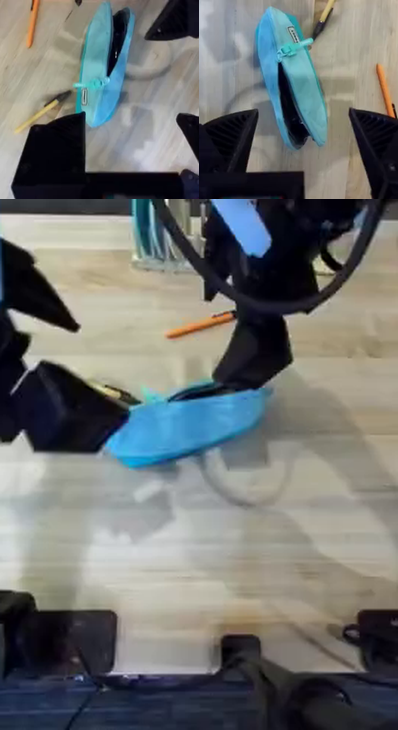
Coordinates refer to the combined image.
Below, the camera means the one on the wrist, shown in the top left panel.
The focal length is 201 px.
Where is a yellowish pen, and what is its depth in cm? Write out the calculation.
Location: (41, 112)
Opposite edges: (14, 131), (70, 90)
Apparent span = √((70 - 14)² + (131 - 90)²) = 69 px
Physical span ≈ 14.4 cm
Distance = focal length · physical span / apparent span = 201 · 14.4 / 69 = 41.9 cm
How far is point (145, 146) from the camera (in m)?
0.426
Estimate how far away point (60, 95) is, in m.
0.424
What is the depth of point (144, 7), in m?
0.442
